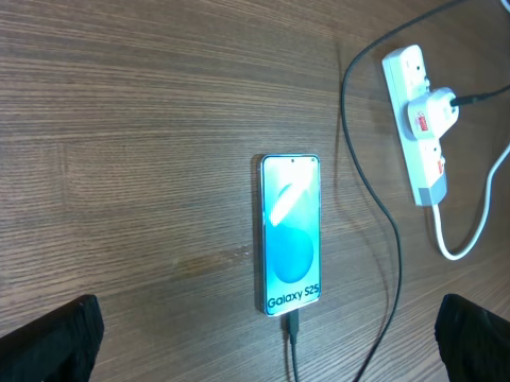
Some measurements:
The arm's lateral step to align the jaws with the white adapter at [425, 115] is 175 millimetres right.
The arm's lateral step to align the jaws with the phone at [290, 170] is 18 millimetres right.
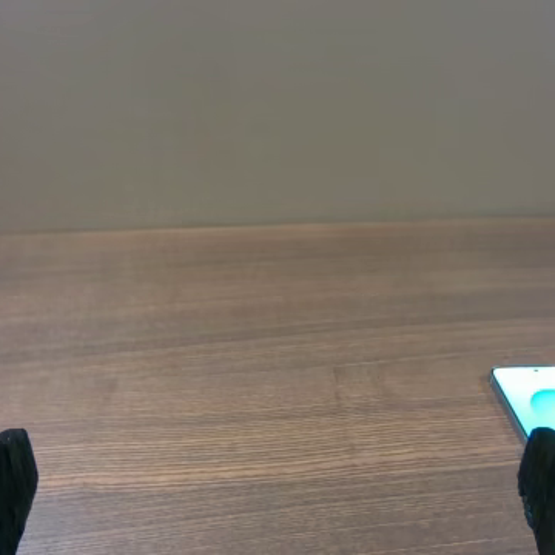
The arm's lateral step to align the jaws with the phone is 192 millimetres right.
